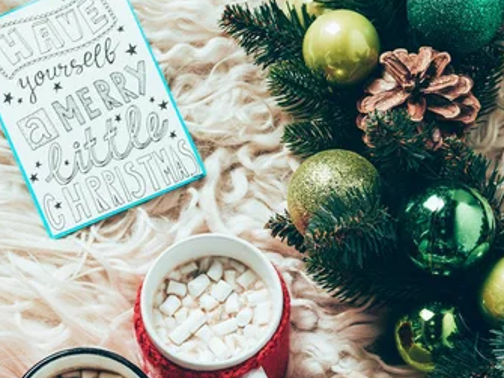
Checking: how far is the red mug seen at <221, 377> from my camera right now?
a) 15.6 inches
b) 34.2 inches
b) 34.2 inches

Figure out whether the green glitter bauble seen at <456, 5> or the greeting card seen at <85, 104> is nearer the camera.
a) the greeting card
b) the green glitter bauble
b) the green glitter bauble

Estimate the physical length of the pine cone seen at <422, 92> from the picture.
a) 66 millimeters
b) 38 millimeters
a) 66 millimeters

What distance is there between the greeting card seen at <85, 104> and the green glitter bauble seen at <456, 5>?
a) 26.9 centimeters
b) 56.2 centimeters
a) 26.9 centimeters

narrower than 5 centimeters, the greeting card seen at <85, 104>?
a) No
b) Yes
a) No

